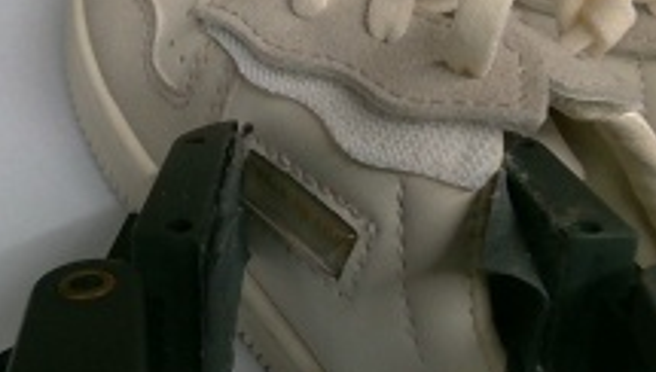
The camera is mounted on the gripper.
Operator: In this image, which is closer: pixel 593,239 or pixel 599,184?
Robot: Pixel 593,239, it seems.
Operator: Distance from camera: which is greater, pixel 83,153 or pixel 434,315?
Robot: I'd go with pixel 83,153.
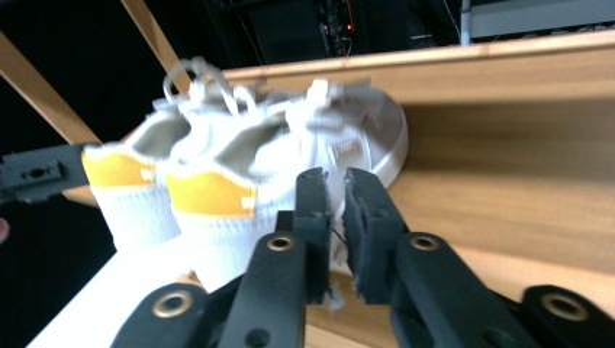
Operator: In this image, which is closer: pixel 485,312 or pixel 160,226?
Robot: Pixel 485,312, it seems.
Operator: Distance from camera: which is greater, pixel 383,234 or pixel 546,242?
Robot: I'd go with pixel 546,242.
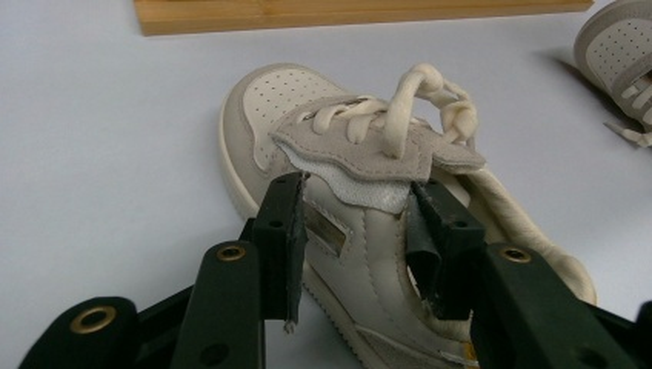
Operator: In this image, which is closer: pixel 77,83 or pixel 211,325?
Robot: Pixel 211,325, it seems.
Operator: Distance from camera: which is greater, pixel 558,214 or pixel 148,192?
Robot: I'd go with pixel 558,214.
